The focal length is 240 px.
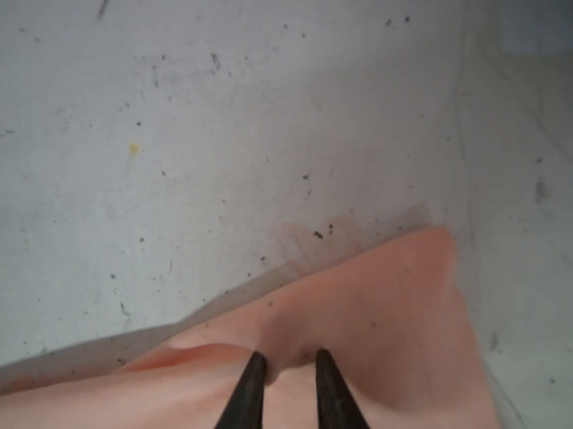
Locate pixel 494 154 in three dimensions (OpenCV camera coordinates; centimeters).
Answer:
(7.2, -1.9, 8.3)

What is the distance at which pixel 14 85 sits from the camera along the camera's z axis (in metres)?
0.108

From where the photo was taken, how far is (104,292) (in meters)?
0.112

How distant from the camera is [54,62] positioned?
0.104 metres

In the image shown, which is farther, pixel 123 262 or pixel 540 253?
pixel 123 262

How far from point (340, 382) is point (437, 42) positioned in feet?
0.357

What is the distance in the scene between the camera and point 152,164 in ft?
0.334

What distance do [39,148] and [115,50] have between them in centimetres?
5.4

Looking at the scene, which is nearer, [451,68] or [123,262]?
[451,68]

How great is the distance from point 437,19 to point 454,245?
2.86 inches

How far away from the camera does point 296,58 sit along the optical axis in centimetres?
9.0

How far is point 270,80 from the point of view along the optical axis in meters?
0.092

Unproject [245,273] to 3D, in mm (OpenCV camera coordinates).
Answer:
(-17, 24, 101)

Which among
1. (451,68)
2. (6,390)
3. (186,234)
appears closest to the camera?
(451,68)

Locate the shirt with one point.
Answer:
[381, 297]

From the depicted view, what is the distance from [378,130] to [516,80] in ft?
0.148

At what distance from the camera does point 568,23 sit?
0.076 m

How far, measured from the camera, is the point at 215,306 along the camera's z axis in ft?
0.344
